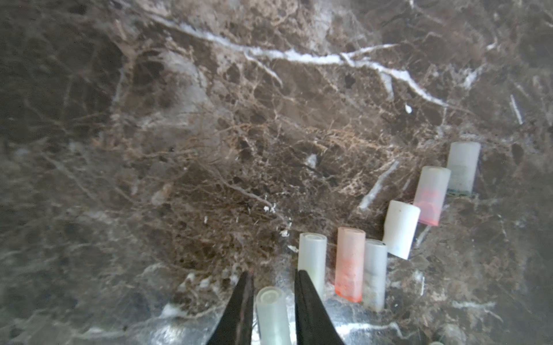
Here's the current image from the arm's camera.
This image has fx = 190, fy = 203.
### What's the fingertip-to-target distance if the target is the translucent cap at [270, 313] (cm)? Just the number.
2.2

